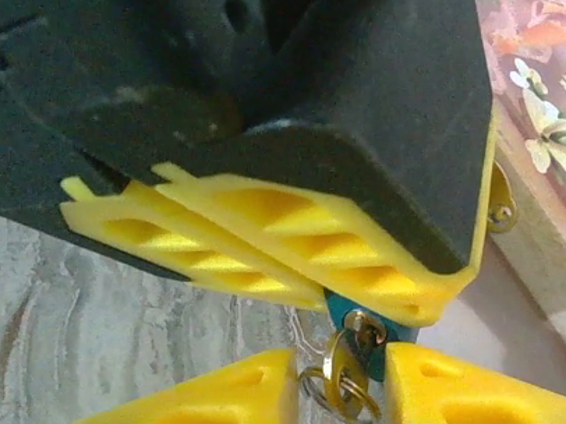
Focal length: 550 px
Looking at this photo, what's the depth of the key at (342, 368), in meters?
0.095

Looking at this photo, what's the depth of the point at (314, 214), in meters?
0.058

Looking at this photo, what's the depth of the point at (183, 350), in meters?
0.154

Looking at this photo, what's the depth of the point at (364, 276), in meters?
0.076

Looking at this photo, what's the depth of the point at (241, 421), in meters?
0.071

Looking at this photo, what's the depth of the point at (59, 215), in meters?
0.070

